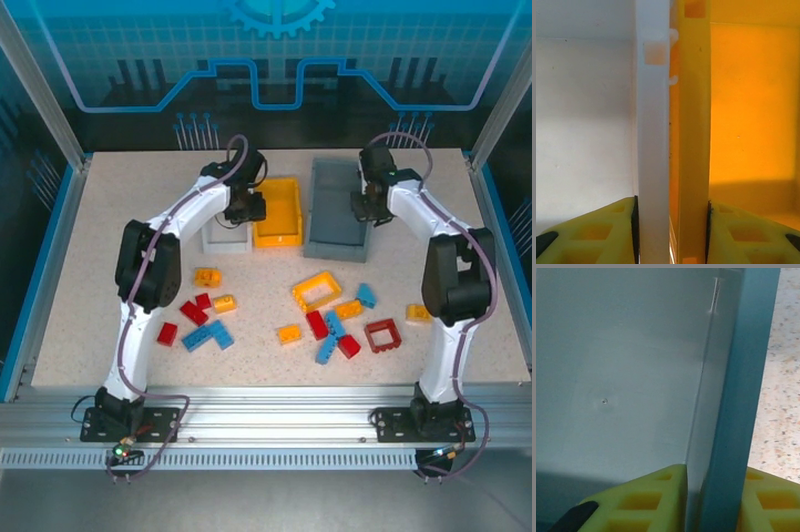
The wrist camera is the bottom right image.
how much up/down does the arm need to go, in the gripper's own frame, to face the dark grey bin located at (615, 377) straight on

up 0.2 cm

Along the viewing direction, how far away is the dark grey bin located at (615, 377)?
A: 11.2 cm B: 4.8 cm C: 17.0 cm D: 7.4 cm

C

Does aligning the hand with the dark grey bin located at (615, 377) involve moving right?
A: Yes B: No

B

